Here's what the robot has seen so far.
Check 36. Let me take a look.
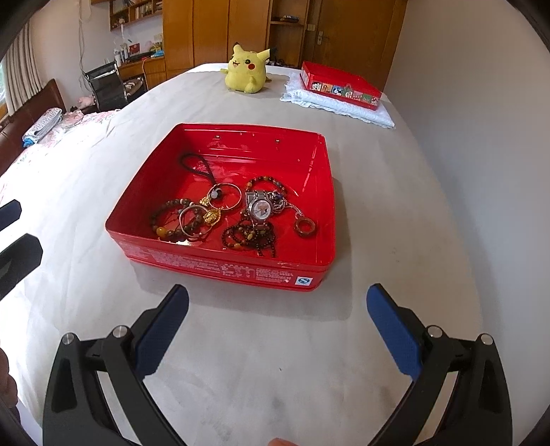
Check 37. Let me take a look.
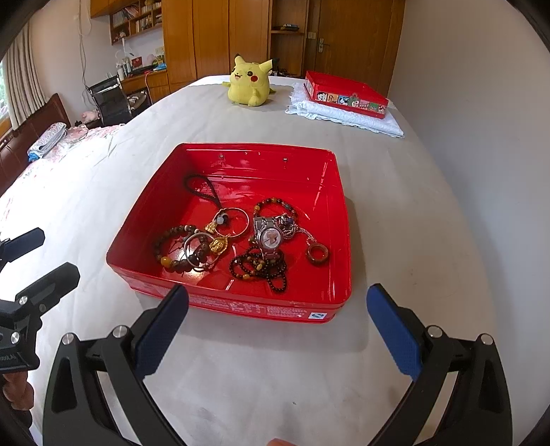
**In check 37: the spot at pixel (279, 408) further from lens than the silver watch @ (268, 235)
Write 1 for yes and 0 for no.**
0

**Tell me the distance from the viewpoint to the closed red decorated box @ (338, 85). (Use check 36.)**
roughly 537 millimeters

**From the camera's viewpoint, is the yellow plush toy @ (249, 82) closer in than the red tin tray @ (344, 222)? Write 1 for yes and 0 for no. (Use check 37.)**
0

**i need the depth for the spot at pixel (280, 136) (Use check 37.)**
roughly 461 millimeters

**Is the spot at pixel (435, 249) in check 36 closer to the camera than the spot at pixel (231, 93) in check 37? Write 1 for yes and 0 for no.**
1

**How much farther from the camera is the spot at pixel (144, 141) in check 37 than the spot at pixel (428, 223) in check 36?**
133 millimeters

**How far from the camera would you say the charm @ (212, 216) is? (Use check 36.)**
roughly 275 millimeters

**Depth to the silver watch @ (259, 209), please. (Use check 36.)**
roughly 258 millimeters

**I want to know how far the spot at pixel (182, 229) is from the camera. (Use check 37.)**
roughly 277 millimeters

